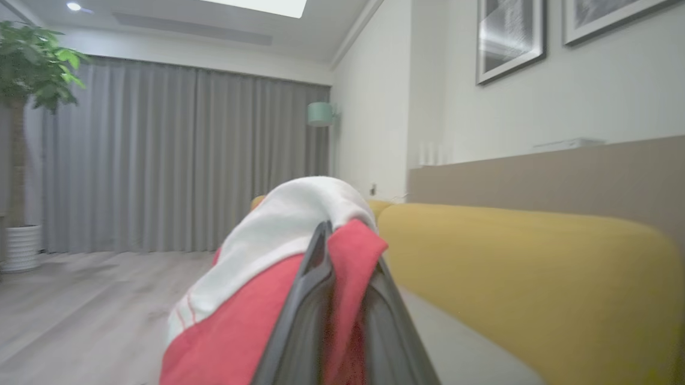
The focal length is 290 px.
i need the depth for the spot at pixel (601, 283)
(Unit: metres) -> about 0.57 metres
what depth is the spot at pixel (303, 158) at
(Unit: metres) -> about 3.72 metres
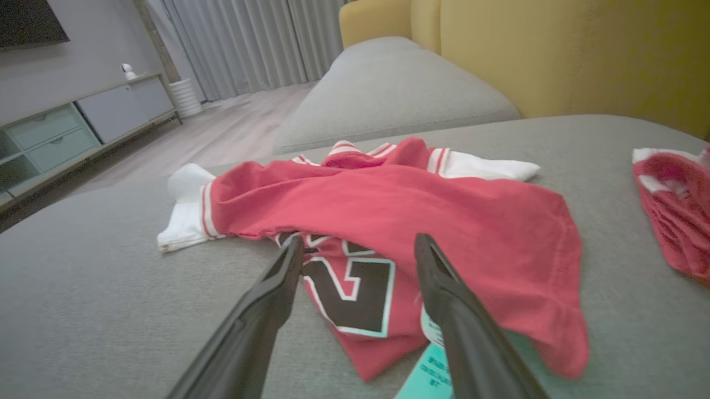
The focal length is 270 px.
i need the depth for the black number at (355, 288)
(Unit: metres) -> about 0.16 metres
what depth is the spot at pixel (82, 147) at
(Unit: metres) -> about 1.79 metres
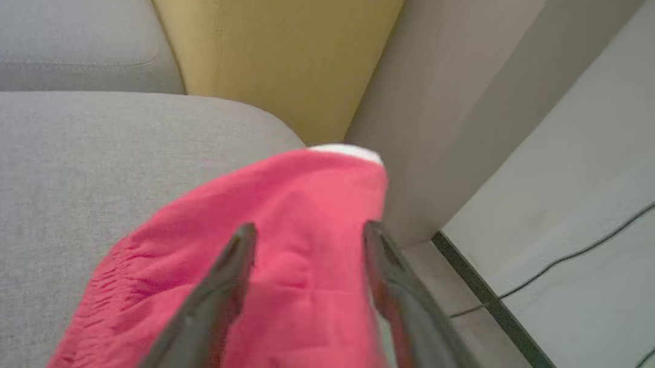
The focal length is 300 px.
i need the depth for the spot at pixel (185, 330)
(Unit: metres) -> about 0.06 metres
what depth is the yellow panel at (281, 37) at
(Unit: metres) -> about 0.42 metres
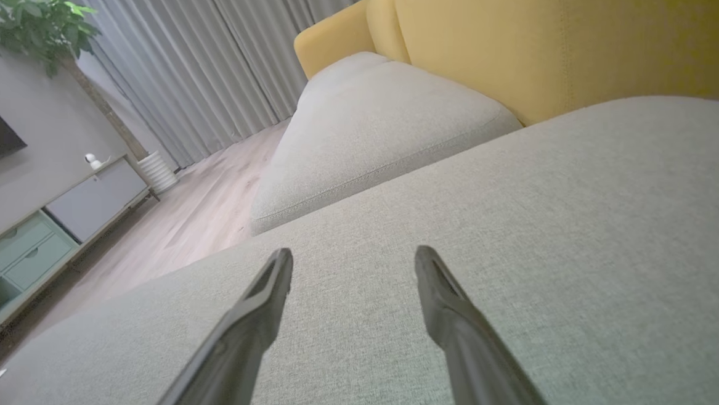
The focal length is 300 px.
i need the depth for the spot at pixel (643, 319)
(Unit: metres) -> about 0.15 metres
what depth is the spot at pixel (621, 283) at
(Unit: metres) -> about 0.17 metres
